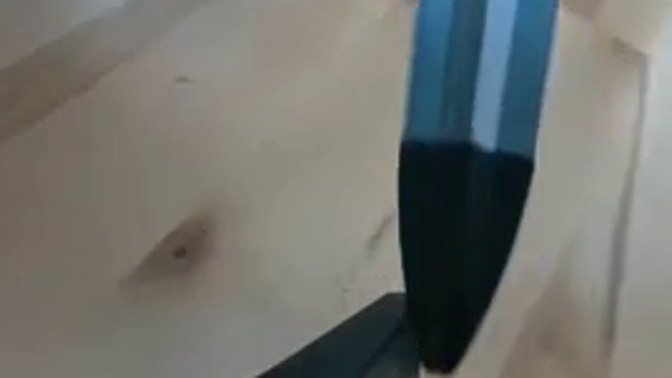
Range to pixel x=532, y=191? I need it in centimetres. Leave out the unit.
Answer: 19.8
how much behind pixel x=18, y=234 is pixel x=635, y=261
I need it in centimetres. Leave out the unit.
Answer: 5.5
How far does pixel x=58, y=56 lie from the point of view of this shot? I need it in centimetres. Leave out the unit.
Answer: 17.0
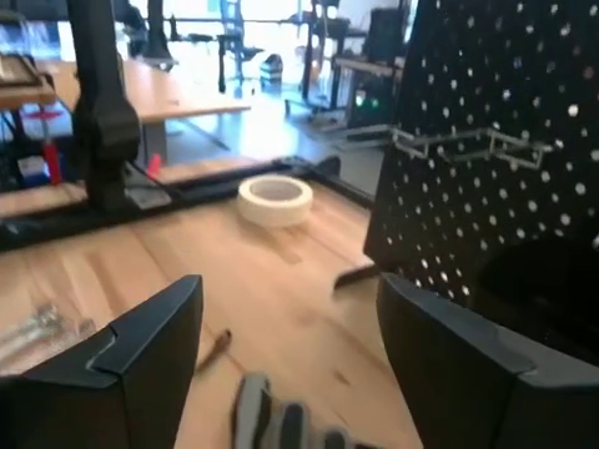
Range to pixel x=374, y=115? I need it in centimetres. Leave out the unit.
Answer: 345.4
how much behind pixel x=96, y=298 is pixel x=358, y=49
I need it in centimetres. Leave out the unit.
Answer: 331.7
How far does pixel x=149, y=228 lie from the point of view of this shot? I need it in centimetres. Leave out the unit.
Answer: 56.1
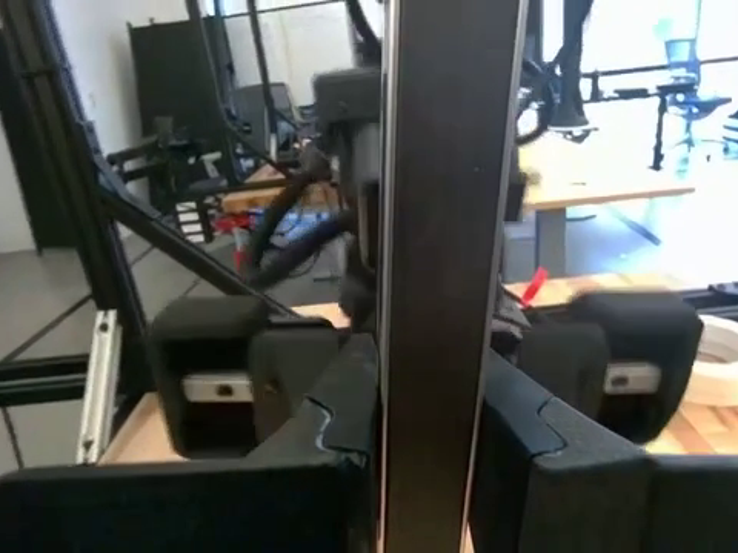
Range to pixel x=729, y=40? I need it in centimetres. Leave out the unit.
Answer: 372.4
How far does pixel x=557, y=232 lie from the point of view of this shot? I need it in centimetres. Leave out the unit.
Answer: 179.1
